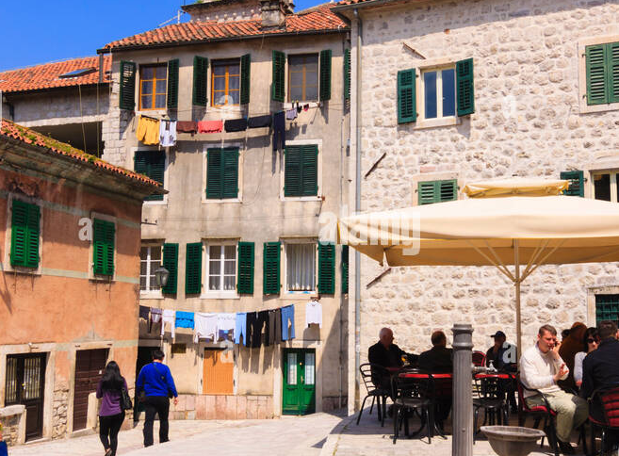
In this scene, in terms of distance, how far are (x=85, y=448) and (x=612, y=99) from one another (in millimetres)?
13775

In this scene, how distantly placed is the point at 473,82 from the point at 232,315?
385 inches

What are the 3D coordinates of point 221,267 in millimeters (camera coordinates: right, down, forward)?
(-2688, 1231, 23281)

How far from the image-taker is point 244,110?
23687 mm

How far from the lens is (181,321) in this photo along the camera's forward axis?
22.7m

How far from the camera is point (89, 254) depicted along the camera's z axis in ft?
63.5

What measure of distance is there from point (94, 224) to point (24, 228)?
9.19 ft

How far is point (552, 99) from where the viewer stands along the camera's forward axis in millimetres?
17019

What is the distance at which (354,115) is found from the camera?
64.1 ft

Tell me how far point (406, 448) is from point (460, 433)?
3451 millimetres

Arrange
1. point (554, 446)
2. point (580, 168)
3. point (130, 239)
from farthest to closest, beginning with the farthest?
point (130, 239), point (580, 168), point (554, 446)

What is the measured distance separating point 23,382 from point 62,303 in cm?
213

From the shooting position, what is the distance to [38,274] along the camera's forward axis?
1734 centimetres

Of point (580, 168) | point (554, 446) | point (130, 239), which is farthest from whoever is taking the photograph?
point (130, 239)

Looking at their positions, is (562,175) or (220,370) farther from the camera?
(220,370)

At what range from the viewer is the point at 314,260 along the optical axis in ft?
74.0

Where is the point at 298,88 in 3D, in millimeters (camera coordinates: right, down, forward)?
(-312, -4341, 23515)

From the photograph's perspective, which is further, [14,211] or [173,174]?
[173,174]

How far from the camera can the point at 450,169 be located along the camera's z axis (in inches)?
710

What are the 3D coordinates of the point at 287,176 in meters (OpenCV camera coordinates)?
(-0.63, -1.56, 22.94)

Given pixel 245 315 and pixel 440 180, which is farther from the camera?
pixel 245 315

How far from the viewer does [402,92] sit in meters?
19.0

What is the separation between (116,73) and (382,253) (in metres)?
18.1
